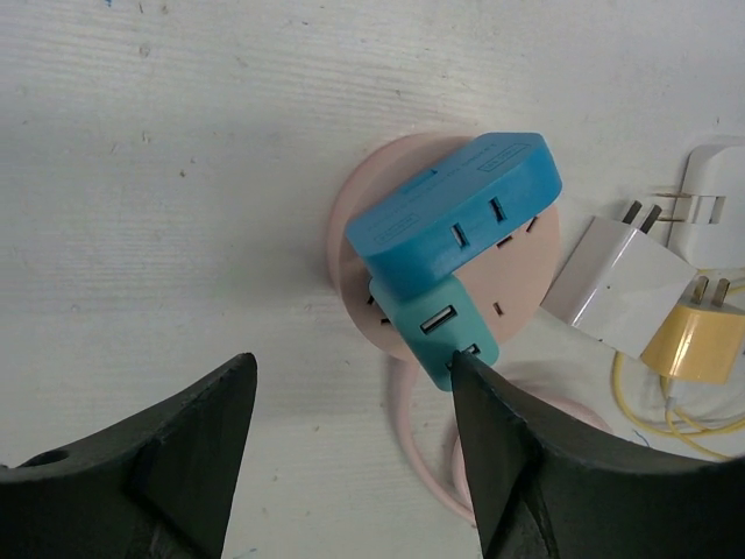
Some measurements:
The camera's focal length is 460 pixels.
**If the round pink socket is the target, is a leftward correction in the camera view the wrong move?**
yes

**If one arm comes in from the left edge of the photo and another from the right, which arm is nearer to the round pink socket, right or left?**
right

